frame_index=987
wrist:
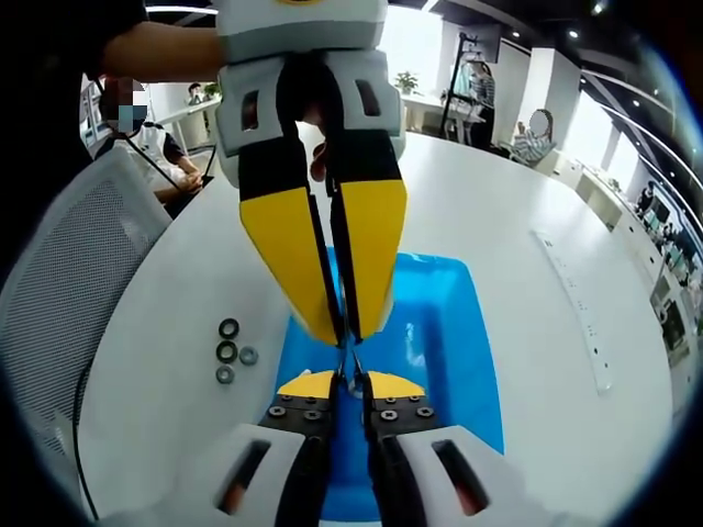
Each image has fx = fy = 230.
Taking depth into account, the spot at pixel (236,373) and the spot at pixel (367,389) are 112 mm apart.
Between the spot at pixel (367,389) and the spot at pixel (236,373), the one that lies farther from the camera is the spot at pixel (236,373).
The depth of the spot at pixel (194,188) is 668 mm.
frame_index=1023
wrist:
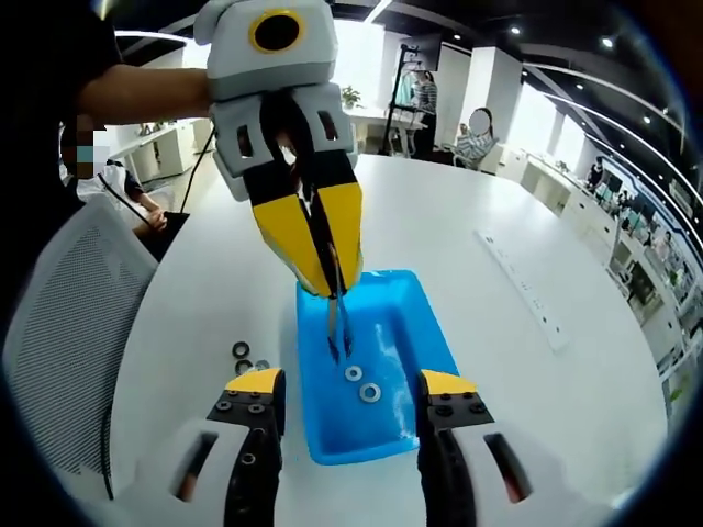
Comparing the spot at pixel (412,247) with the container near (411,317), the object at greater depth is the spot at pixel (412,247).
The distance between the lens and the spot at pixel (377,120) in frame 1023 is 1820 mm.
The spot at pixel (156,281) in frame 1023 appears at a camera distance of 249 mm.
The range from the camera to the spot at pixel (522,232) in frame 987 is 304 mm.
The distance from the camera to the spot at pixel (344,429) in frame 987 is 126 mm.
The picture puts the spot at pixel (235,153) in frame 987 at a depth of 65 mm.
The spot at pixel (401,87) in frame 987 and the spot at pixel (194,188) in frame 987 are 2797 mm apart.
